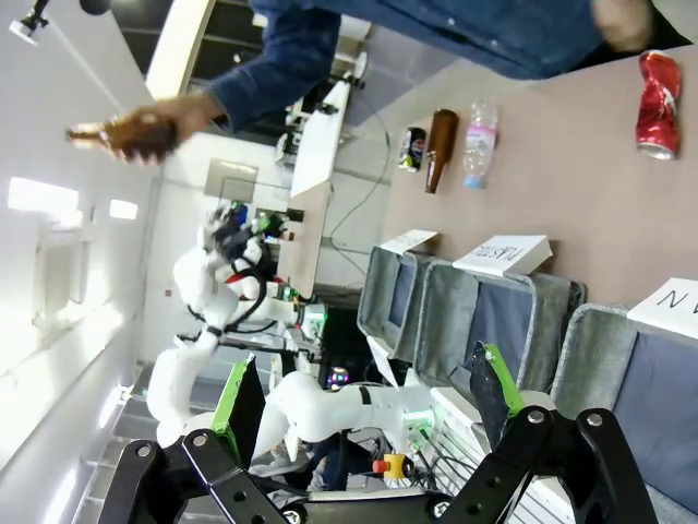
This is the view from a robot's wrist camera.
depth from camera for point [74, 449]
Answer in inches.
100.5 in.

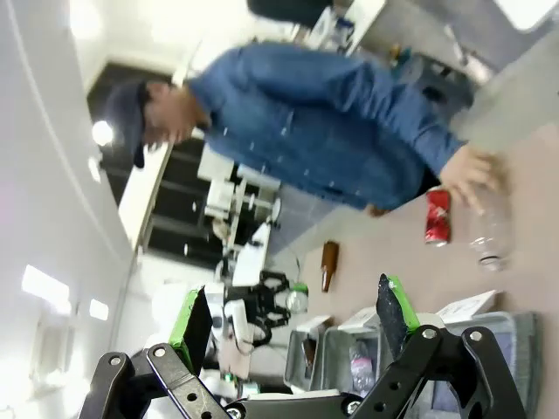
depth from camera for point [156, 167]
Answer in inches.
233.1 in.

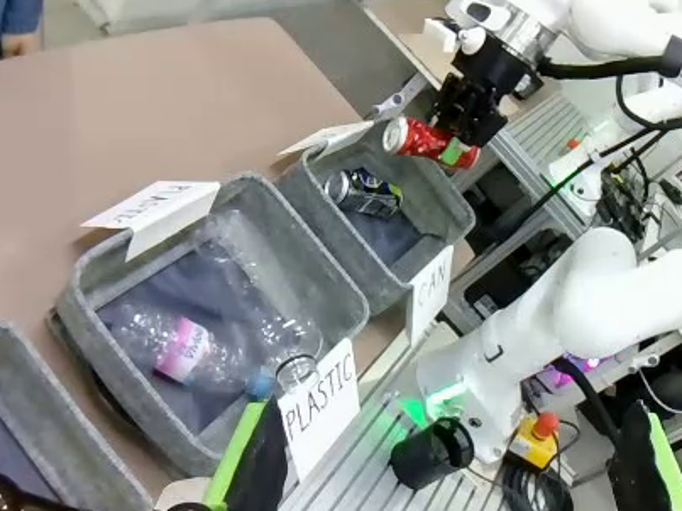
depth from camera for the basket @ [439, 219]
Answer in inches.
38.7 in.

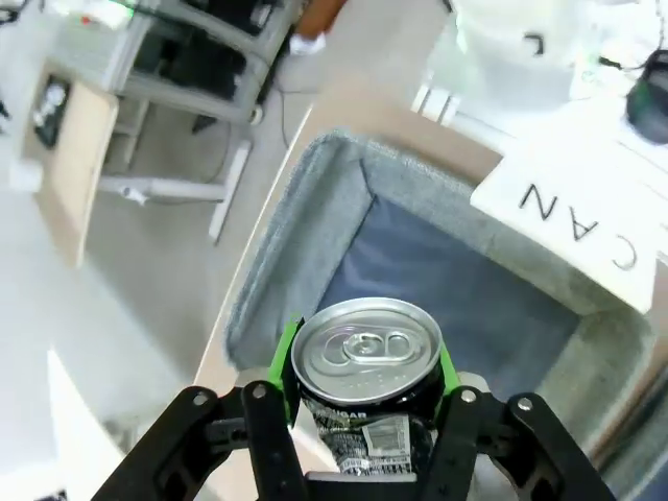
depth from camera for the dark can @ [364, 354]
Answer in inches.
5.1 in.

